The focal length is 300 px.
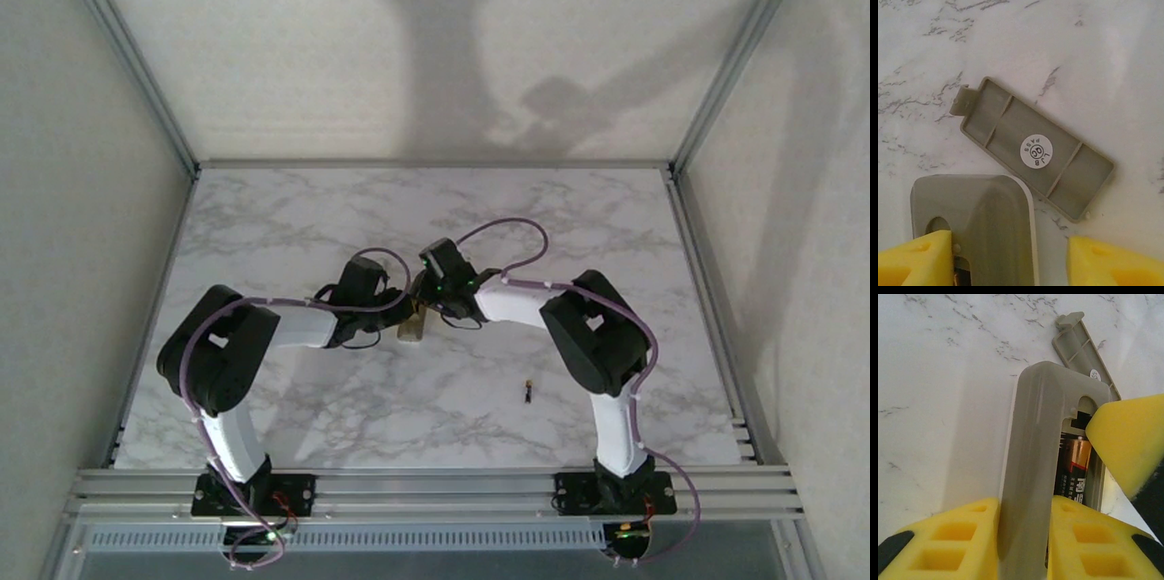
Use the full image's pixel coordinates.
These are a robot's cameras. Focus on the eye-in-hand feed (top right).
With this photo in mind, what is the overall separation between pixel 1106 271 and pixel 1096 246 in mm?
14

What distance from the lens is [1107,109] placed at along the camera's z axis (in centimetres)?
9.1

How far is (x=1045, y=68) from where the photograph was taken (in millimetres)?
99

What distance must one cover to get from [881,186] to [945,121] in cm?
5.1

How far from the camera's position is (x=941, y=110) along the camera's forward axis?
0.122 m

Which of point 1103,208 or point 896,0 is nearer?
point 1103,208

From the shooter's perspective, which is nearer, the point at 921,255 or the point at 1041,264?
the point at 921,255

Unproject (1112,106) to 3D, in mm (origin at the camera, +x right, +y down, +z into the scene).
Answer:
(27, -11, 90)

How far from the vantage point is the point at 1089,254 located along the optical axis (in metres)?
0.078

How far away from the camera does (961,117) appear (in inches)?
4.61

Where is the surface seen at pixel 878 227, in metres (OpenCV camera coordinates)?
(-0.070, 0.041, 0.144)

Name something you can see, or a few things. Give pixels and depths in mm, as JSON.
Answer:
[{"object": "tan battery cover", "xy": [1034, 149], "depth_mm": 100}, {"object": "remote", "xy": [989, 230], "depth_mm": 89}]

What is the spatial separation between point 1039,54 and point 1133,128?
0.039 metres

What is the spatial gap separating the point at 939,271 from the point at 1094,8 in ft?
0.284

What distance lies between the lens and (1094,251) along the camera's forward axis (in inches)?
3.17

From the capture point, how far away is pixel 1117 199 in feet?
0.297

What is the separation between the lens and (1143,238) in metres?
0.088

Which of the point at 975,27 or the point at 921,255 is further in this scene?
the point at 975,27
